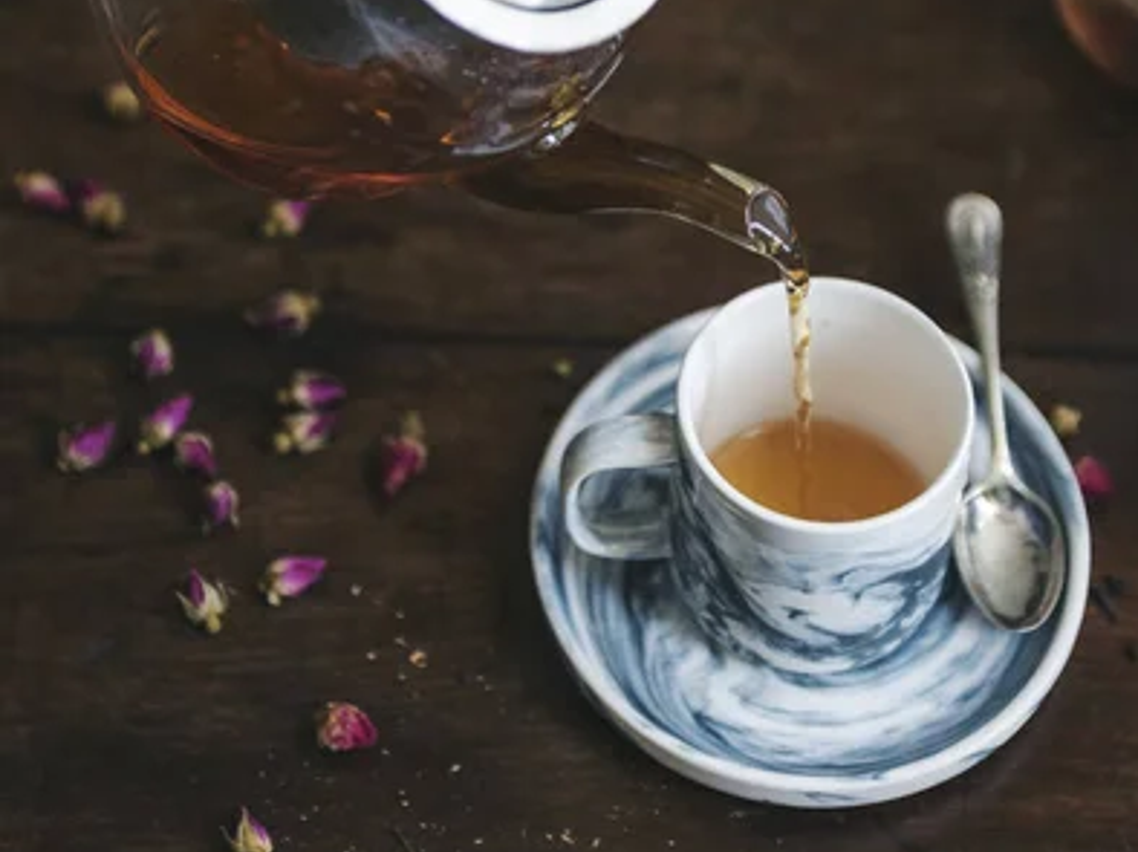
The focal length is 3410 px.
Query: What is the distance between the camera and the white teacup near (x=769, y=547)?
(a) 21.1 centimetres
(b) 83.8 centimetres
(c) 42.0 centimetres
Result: (b)
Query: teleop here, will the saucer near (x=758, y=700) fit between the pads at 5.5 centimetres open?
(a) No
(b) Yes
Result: (a)
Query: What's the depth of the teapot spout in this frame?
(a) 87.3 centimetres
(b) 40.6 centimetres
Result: (a)
